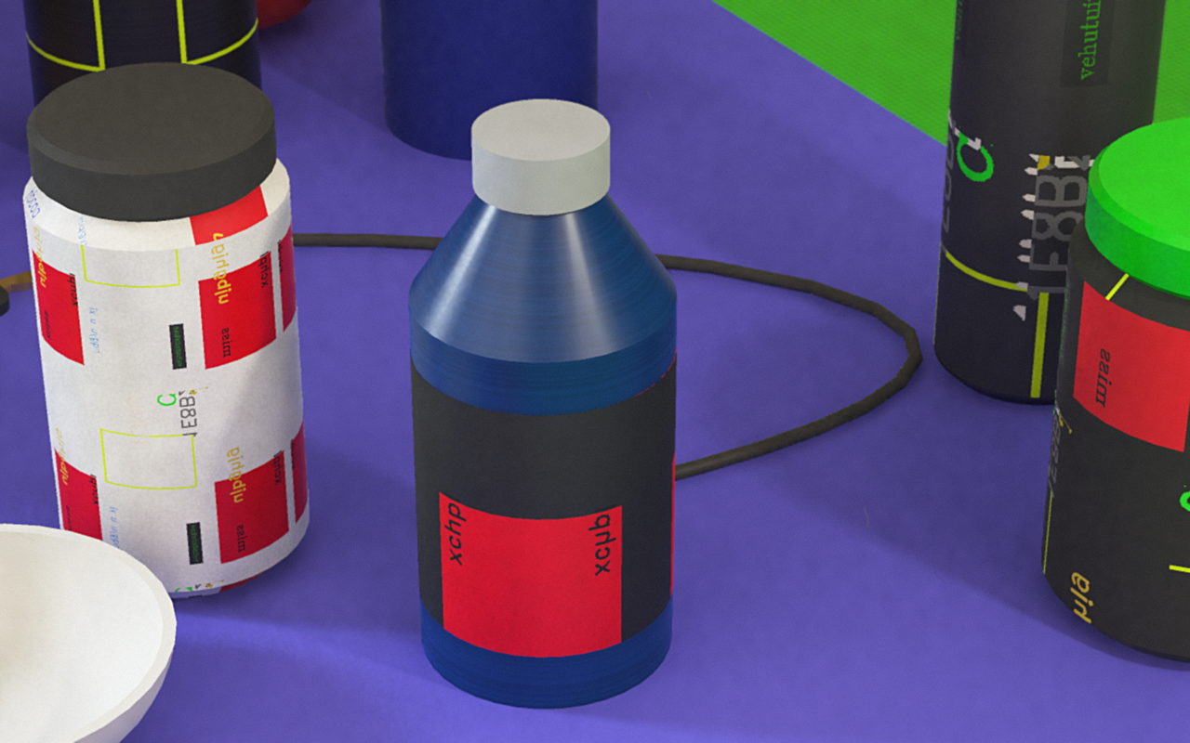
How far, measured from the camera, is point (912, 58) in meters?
2.993

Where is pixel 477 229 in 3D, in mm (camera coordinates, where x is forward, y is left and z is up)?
(645, 26, 31)

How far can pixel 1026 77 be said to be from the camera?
2.455 ft

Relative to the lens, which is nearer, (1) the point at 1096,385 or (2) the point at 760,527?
(1) the point at 1096,385

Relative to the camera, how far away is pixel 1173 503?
673mm

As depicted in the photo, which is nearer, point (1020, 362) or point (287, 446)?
point (287, 446)

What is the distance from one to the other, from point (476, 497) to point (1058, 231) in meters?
0.193

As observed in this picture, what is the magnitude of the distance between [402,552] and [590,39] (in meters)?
0.244

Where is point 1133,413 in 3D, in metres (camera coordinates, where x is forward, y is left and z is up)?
(0.669, -0.121, -0.010)

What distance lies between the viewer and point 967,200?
777 mm

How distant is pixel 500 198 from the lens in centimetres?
63.7

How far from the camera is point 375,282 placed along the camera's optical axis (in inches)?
33.82

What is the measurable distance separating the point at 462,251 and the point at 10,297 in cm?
24.7

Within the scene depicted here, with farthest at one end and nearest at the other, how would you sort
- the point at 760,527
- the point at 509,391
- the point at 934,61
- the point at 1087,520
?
the point at 934,61 → the point at 760,527 → the point at 1087,520 → the point at 509,391

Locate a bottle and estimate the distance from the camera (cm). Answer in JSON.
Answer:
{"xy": [544, 423], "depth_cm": 64.6}

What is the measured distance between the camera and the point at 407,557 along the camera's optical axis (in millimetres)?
739

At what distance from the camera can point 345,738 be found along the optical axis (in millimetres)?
676

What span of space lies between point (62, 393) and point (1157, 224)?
0.840 feet
